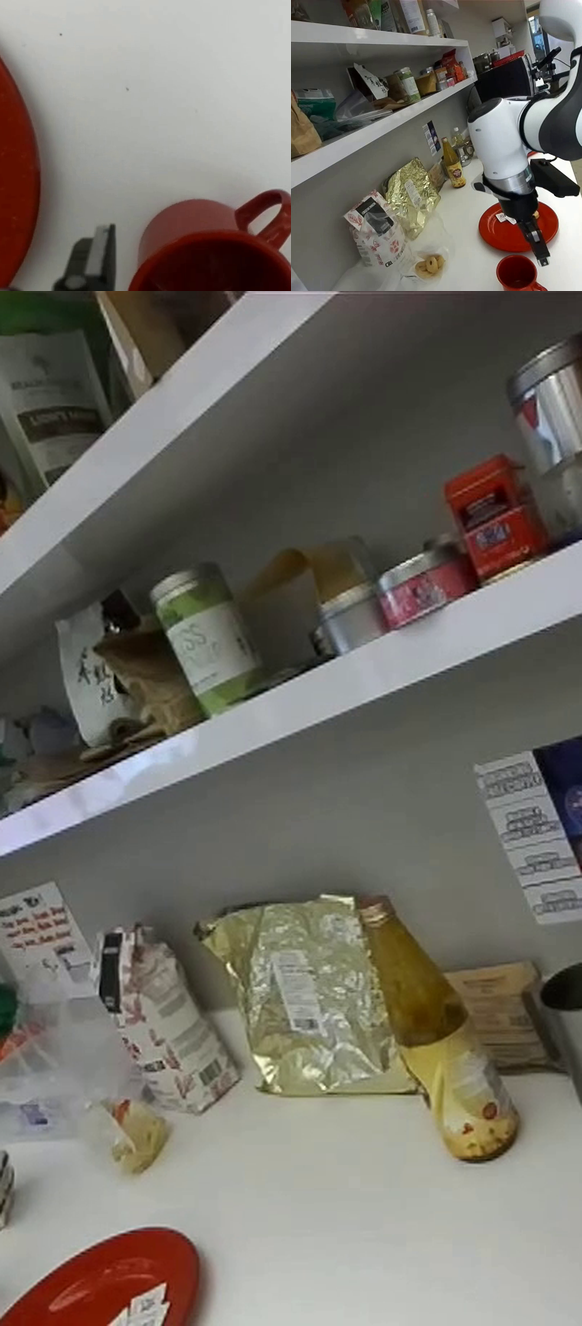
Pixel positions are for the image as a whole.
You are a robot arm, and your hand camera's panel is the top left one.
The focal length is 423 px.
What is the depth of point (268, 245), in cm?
21.4
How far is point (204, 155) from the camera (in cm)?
28.0
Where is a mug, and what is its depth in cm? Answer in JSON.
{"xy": [215, 269], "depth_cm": 29.9}
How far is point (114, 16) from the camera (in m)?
0.26
